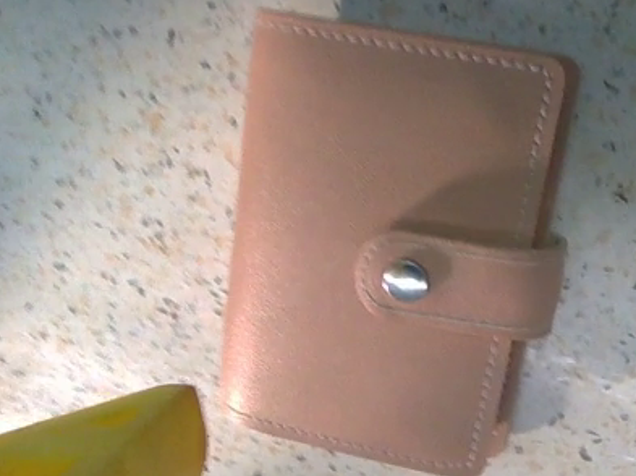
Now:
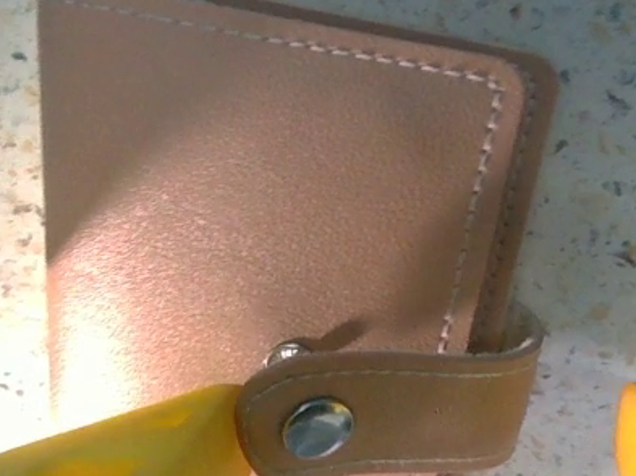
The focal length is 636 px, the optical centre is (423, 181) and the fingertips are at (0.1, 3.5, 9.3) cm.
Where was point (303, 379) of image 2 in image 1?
[400, 245]
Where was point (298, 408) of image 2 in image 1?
[394, 264]
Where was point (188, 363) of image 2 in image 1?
[328, 239]
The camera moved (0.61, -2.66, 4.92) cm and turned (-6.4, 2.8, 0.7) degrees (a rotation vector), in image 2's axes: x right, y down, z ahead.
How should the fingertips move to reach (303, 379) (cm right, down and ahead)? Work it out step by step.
In image 1: (400, 245)
Lens distortion: small
With the camera's turn undone = (400, 245) rotated by (6.4, -2.8, -0.7) degrees = (369, 174)
Parallax in y = 174 - 379 = -205 px
Pixels from centre = 174 - 181 = -7 px
Depth = (focal length · move down - pixels from centre · move ahead) / parallax = (636 · (-2.66) - (-7) · 4.92) / (-205) = (-1691.76 - (-34.44)) / (-205) = -1657.32 / (-205) = 8.1 cm
Right of the camera = (x - centre x) · depth / focal length = (303 - 423) · 8.1 / 636 = -1.5 cm
Down from the camera = (y - centre y) · depth / focal length = (379 - 181) · 8.1 / 636 = 2.5 cm
From the fingertips = (right, down, depth) - fingertips = (-1.5, 2.5, 8.1) - (0.1, 3.5, 9.3) = (-1.6, -1.0, -1.2) cm
Would closing now pinch that exact spot? maybe
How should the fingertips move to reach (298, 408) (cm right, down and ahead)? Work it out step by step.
In image 1: (394, 264)
Lens distortion: small
With the camera's turn undone = (394, 264) rotated by (6.4, -2.8, -0.7) degrees = (364, 193)
Parallax in y = 193 - 408 = -215 px
Pixels from centre = 193 - 181 = 12 px
Depth = (focal length · move down - pixels from centre · move ahead) / parallax = (636 · (-2.66) - 12 · 4.92) / (-215) = (-1691.76 - 59.04) / (-215) = -1750.8 / (-215) = 8.1 cm
Right of the camera = (x - centre x) · depth / focal length = (298 - 423) · 8.1 / 636 = -1.6 cm
Down from the camera = (y - centre y) · depth / focal length = (408 - 181) · 8.1 / 636 = 2.9 cm
From the fingertips = (right, down, depth) - fingertips = (-1.6, 2.9, 8.1) - (0.1, 3.5, 9.3) = (-1.7, -0.6, -1.2) cm
Would closing now pinch that exact spot? maybe
